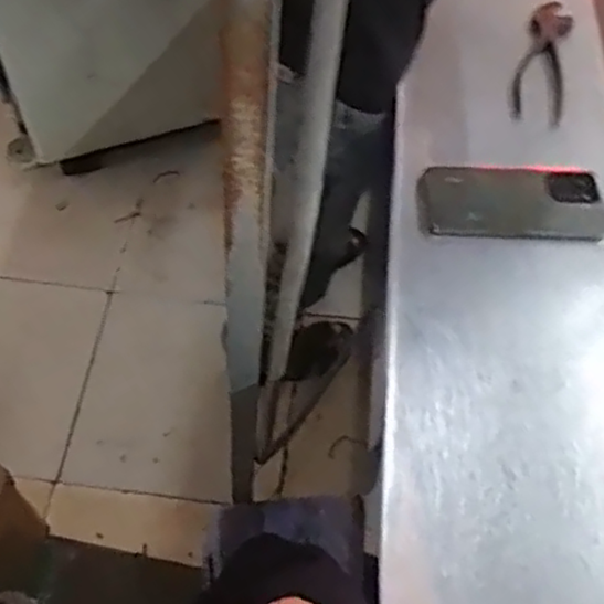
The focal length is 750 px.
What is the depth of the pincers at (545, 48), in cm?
84.4
